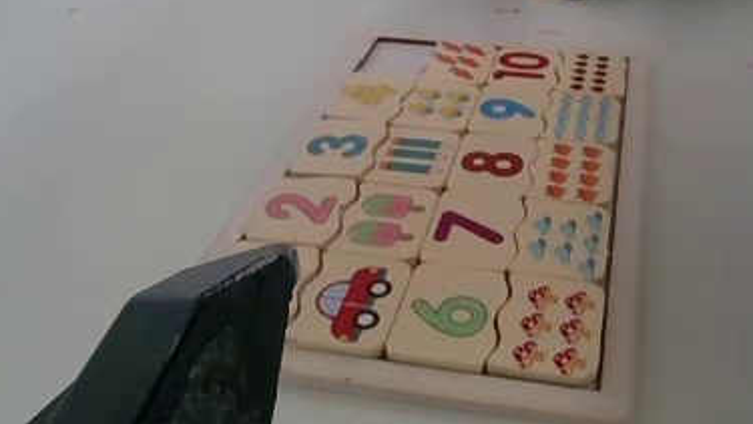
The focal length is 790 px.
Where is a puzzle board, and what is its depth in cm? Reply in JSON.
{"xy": [456, 193], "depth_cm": 25.7}
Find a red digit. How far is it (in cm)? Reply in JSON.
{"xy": [482, 163], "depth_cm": 27.2}
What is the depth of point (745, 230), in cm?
25.2
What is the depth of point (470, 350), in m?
0.203
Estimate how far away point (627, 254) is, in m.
0.238
